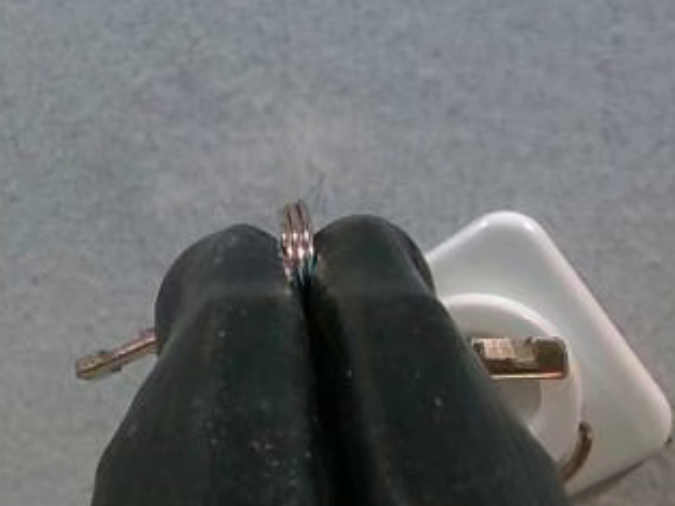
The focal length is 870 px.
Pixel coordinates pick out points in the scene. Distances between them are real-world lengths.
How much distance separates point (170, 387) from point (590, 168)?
81 millimetres

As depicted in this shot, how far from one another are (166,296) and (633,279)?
70 millimetres

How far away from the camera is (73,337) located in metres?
0.16

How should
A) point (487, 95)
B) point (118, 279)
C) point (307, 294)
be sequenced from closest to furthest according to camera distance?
1. point (307, 294)
2. point (487, 95)
3. point (118, 279)

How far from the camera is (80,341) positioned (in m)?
0.16

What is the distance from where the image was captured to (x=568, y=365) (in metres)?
0.13

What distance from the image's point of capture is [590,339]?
0.13 meters

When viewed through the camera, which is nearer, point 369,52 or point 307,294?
point 307,294

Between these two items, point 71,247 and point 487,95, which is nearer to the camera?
point 487,95

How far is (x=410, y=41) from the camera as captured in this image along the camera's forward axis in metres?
0.13

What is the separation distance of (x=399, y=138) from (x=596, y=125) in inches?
1.10

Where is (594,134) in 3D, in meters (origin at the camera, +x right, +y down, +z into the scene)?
(0.036, -0.017, 0.127)

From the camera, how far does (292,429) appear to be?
64 mm

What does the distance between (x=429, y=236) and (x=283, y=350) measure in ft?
0.22

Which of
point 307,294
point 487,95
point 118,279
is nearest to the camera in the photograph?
point 307,294

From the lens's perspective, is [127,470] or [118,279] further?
[118,279]

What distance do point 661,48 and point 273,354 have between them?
0.264ft

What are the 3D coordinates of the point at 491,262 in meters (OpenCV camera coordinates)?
(0.022, 0.001, 0.130)

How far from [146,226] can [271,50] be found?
3.8cm

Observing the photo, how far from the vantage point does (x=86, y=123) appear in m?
0.15

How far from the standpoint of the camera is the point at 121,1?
14.5cm

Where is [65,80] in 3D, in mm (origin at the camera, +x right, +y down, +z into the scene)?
(-50, -31, 151)

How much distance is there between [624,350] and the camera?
127 mm
